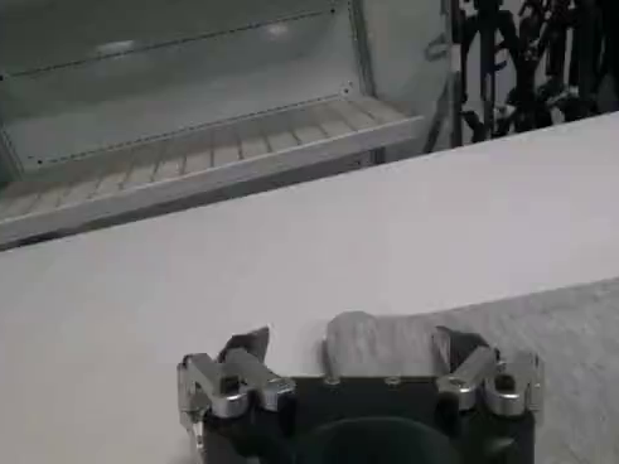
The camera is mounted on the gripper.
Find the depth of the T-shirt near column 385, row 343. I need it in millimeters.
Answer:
212 millimeters
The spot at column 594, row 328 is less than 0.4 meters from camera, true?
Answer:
Yes
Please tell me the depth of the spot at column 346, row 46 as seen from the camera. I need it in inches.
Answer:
43.2 inches
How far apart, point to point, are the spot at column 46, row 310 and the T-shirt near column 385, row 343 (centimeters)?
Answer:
27.2 centimeters
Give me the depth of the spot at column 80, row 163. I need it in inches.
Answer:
39.9 inches
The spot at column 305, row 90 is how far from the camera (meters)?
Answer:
1.126 meters
